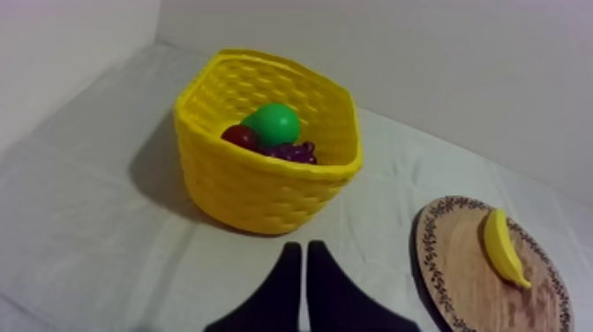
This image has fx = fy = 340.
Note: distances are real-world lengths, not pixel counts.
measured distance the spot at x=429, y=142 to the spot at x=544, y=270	0.343 m.
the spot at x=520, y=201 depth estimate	0.589 m.
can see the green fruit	Yes.
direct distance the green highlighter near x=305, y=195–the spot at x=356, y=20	No green highlighter in this image.
